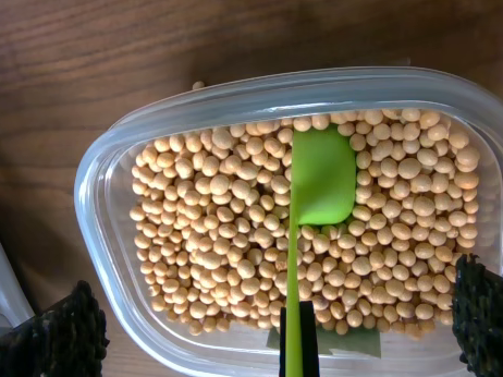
<question>Quick one: left or right to line the gripper up with the green spoon at (324, 181)?</question>
<answer>right</answer>
<question>If the gripper were moved 24 mm forward, would its fingertips stop short of the green spoon at (324, 181)?</question>
<answer>yes</answer>
